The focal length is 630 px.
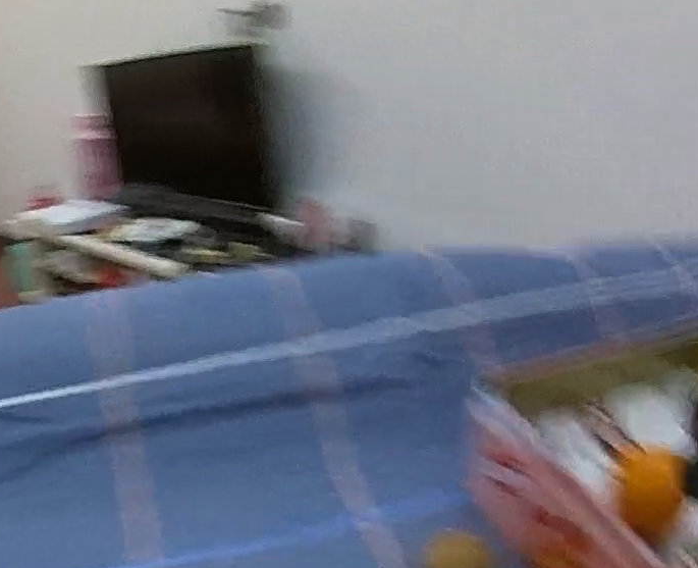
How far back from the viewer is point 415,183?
4.856ft

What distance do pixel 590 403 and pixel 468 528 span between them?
0.355 ft

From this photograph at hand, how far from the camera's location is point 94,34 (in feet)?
6.903

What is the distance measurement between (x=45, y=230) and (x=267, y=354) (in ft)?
6.290

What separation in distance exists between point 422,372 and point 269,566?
122mm

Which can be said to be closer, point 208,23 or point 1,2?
point 208,23

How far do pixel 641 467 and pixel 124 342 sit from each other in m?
0.236

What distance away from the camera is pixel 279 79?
1.643 meters

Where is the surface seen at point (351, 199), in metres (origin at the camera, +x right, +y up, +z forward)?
(0.012, 0.218, 1.621)

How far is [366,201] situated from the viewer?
1588mm

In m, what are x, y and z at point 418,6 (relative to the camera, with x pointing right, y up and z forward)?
(0.195, 0.623, 1.322)

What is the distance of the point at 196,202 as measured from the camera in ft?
5.788

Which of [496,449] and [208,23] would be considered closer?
[496,449]

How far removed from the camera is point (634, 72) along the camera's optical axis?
107.5cm

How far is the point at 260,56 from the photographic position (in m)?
1.491

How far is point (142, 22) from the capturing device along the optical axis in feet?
6.309

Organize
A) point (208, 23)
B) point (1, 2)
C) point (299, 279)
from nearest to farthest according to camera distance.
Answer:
1. point (299, 279)
2. point (208, 23)
3. point (1, 2)

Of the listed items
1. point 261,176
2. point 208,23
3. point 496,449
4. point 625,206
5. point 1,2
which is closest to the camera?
point 496,449

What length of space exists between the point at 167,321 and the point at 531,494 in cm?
18.0

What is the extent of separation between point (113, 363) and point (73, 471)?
0.053m

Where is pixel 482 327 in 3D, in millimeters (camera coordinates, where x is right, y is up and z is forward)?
(70, -20, 320)

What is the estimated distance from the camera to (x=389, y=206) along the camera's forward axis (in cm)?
154.6

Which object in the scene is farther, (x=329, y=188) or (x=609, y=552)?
(x=329, y=188)
